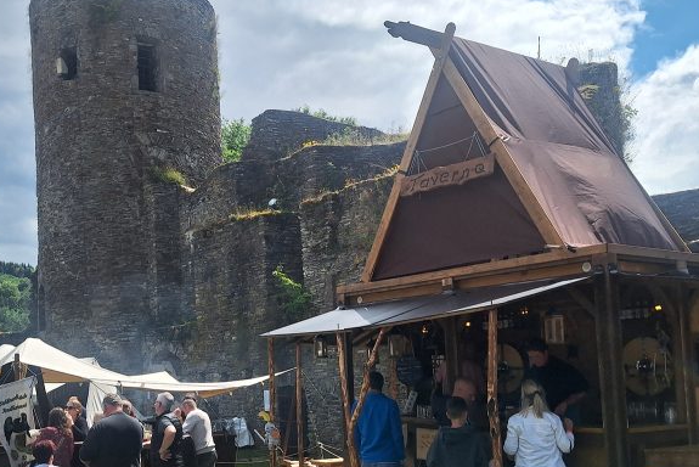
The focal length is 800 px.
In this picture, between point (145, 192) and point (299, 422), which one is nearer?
point (299, 422)

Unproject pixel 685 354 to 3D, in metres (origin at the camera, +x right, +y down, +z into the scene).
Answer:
(2.81, 1.03, 7.00)

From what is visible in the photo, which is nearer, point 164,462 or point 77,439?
point 164,462

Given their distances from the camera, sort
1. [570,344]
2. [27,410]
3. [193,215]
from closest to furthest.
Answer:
[570,344], [27,410], [193,215]

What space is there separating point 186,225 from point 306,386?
23.9 ft

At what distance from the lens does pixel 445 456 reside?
5.99m

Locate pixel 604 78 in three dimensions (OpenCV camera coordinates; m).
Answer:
(4.65, -2.82, 15.41)

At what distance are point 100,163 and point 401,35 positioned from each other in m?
14.7

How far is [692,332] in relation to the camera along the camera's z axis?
7199mm

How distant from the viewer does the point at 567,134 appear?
8.57 metres

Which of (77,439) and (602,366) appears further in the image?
(77,439)

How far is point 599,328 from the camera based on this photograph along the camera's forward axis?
630 centimetres

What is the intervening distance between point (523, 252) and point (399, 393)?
3.16 meters

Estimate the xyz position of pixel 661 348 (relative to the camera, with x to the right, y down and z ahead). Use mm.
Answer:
(2700, 1006, 7205)

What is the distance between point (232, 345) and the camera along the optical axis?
666 inches

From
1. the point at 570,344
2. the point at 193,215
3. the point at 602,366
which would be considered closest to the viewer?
the point at 602,366

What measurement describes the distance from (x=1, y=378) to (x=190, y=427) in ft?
15.6

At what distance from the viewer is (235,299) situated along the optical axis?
1705 cm

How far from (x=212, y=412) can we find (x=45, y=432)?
30.1 feet

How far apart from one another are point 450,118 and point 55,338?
53.1 feet

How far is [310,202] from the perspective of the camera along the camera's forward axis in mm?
15316

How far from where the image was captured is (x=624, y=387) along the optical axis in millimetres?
6334

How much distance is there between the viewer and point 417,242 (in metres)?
8.38
